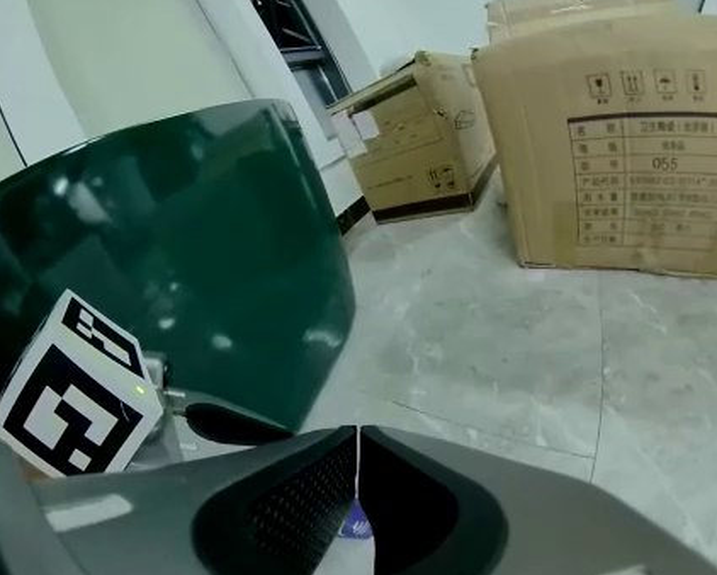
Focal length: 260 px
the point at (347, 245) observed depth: 109.7 cm
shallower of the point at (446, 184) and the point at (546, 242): the point at (546, 242)
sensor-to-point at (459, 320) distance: 49.0 cm
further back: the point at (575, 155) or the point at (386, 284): the point at (386, 284)
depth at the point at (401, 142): 80.5 cm
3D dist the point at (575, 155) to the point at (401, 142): 59.8 cm
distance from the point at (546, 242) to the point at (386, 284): 41.2 cm
